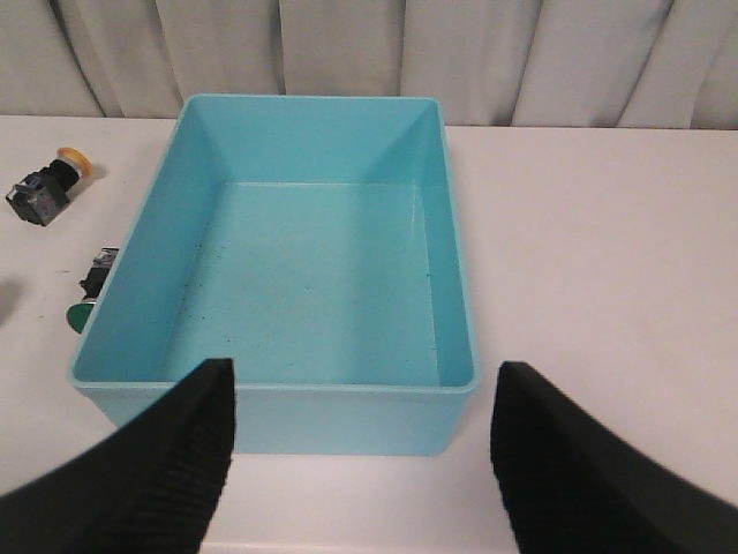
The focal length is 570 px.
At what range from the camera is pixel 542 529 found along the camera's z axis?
0.092 metres

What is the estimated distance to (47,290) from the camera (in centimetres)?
50.3

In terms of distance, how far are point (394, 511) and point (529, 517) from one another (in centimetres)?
30.6

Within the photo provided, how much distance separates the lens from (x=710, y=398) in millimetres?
439

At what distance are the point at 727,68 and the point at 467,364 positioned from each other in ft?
1.626

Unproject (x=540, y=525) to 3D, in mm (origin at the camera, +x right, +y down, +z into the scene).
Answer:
(28, 42, 93)

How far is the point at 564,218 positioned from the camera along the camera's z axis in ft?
1.868

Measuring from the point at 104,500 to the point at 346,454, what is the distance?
1.158 feet

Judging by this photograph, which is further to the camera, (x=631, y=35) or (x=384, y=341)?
(x=631, y=35)

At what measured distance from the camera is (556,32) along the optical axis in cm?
57.4

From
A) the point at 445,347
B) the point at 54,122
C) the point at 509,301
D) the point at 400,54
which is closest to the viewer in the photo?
the point at 445,347

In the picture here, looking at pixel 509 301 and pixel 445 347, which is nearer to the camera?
pixel 445 347

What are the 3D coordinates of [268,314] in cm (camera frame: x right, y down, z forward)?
(-8.2, 4.3, 48.0)

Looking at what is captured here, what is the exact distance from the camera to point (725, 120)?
2.192 feet

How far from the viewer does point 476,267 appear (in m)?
0.525

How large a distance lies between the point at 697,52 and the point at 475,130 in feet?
0.766

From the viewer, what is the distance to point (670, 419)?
0.427 metres

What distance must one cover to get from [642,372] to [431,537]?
0.216 m

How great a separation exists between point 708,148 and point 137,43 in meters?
0.639

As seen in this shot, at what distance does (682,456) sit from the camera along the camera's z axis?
40.8 cm

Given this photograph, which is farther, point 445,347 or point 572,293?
point 572,293

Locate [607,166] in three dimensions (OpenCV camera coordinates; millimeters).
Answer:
(264, -106, 625)

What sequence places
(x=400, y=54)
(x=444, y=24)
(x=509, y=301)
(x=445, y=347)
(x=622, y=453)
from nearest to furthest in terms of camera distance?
1. (x=622, y=453)
2. (x=445, y=347)
3. (x=509, y=301)
4. (x=444, y=24)
5. (x=400, y=54)
